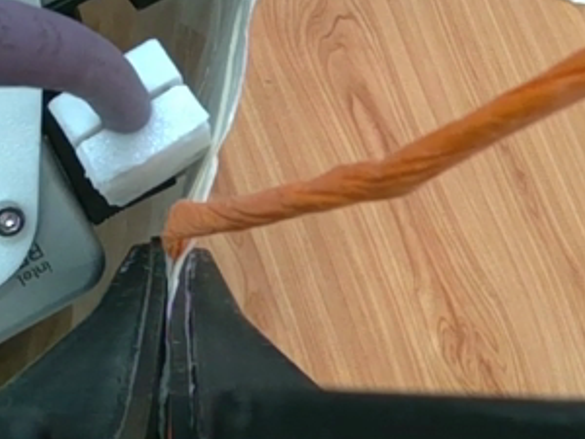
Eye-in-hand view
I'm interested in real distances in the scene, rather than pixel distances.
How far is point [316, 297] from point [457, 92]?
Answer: approx. 149 mm
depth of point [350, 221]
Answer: approx. 440 mm
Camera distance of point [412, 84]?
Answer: approx. 474 mm
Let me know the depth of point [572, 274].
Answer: approx. 497 mm
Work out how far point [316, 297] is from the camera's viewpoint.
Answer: approx. 424 mm
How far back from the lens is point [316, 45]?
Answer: approx. 451 mm
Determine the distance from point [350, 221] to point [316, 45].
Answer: approx. 96 mm
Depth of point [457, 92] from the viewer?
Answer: approx. 486 mm
